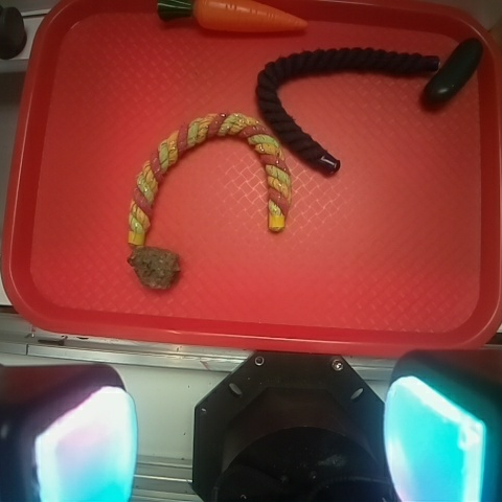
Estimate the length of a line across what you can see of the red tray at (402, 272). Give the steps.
True span ≈ 26.4 cm
Opposite edges: (256, 36), (256, 348)
Span in pixels = 348 − 36 = 312 px
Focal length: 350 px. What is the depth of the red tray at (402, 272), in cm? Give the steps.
Depth = focal length × true span / span in pixels = 350 × 26.4 / 312 = 29.6 cm
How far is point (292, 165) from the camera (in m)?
0.280
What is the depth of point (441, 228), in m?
0.276
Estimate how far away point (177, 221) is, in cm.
28.0
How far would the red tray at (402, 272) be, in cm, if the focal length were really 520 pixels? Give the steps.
Depth = focal length × true span / span in pixels = 520 × 26.4 / 312 = 44.0 cm
